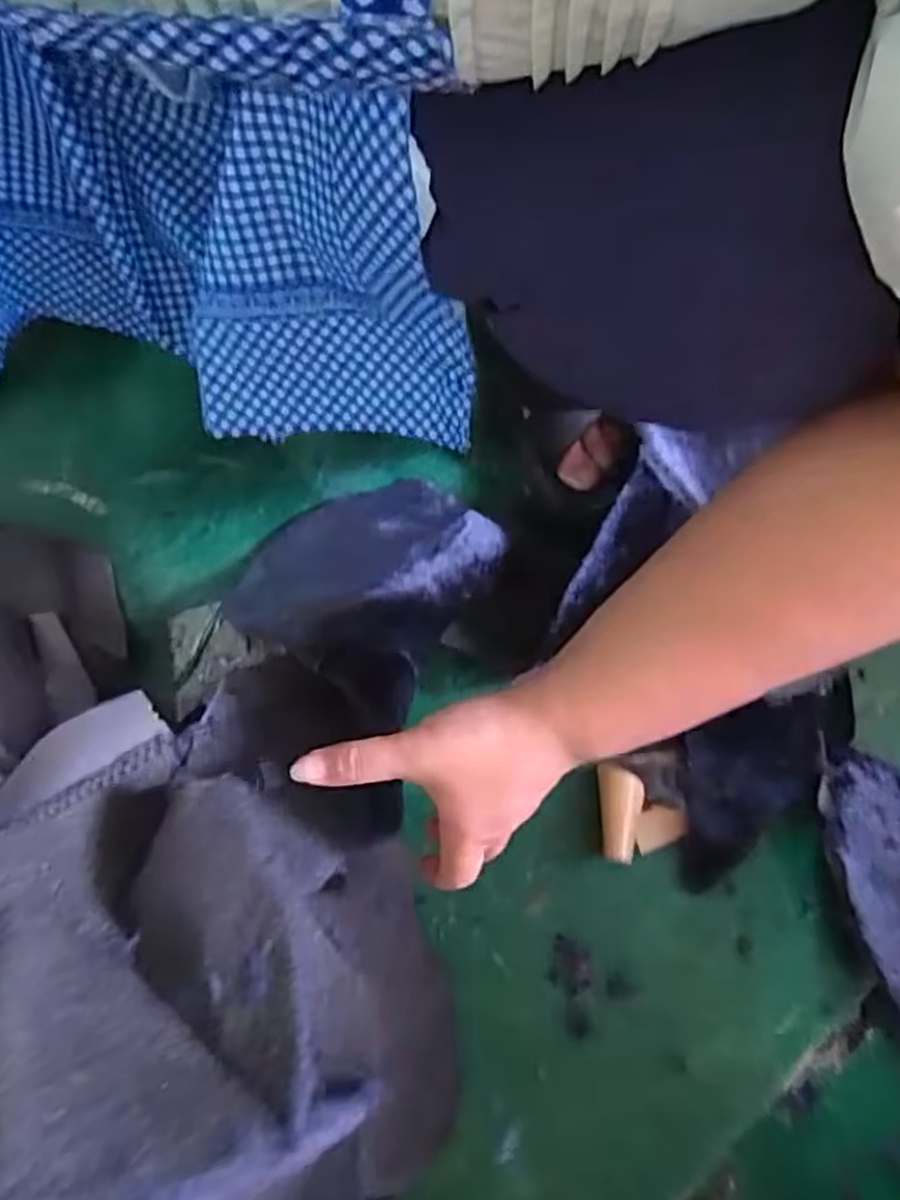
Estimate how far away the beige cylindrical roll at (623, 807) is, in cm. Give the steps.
Endpoints: (619, 765), (626, 863)
Physical size: about 6.6 cm
Size in the image = sqrt((626 - 619)^2 + (863 - 765)^2) = 98 px
Focal length: about 780 px
Distance = focal length * physical size / size in the image = 780 * 6.6 / 98 = 52.5 cm
